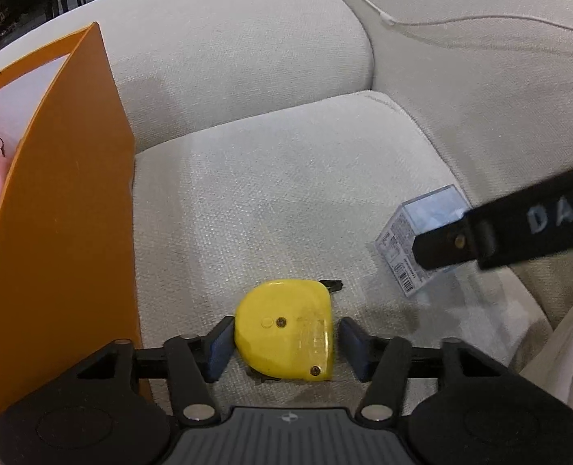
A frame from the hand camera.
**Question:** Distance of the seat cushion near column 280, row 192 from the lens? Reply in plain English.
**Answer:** From where the picture was taken, the seat cushion near column 280, row 192 is about 8.2 inches away.

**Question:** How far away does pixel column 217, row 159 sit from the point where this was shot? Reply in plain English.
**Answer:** The range from the camera to pixel column 217, row 159 is 8.8 inches.

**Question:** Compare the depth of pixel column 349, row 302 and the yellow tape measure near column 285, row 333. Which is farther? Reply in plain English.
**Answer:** Between the yellow tape measure near column 285, row 333 and pixel column 349, row 302, the one that lies farther from the camera is pixel column 349, row 302.

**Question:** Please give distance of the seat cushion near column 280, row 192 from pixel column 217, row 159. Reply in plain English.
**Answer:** The segment joining the seat cushion near column 280, row 192 and pixel column 217, row 159 has a length of 2.3 inches.

